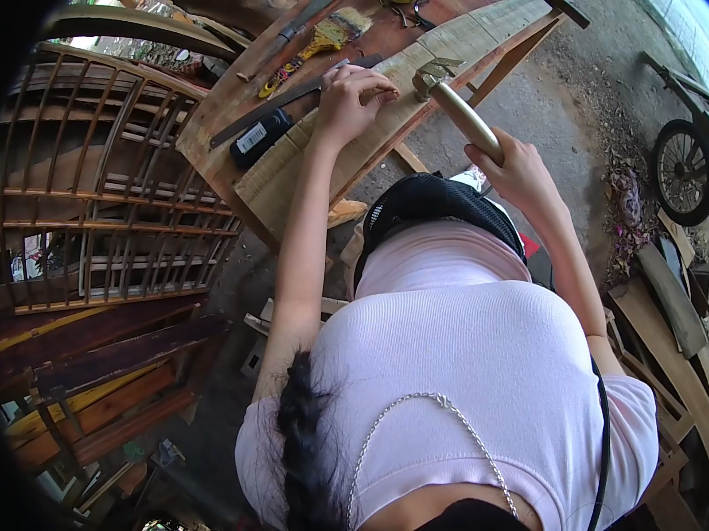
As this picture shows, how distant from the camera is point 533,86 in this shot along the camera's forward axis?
947 millimetres

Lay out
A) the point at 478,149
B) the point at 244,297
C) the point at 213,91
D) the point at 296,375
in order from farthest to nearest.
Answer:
the point at 244,297 > the point at 213,91 > the point at 478,149 > the point at 296,375

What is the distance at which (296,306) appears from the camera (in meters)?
0.339

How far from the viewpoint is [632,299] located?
3.144 ft

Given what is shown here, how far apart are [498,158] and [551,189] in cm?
6.9

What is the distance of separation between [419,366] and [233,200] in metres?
0.374

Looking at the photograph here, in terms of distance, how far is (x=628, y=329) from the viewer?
902 mm

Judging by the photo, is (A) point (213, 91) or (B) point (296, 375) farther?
(A) point (213, 91)

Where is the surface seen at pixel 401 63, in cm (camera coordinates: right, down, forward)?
(5.5, -28.0, 29.5)

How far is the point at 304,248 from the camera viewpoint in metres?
0.339

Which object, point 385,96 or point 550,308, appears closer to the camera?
point 550,308

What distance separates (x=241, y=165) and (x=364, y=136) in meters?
0.188

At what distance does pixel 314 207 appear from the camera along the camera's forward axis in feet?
1.078

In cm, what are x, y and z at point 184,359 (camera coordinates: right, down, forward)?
(-125.2, 66.4, 159.9)

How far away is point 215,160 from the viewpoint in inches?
15.34

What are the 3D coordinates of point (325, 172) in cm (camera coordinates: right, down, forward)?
(-3.7, -11.3, 31.6)

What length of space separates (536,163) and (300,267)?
30.7 cm

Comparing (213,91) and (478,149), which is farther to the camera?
(213,91)

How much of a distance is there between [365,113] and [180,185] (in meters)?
0.960

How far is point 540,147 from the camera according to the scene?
102.0 centimetres

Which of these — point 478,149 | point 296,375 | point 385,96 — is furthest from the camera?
point 385,96

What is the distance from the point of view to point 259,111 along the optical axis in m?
0.359

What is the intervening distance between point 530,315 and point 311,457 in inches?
6.80
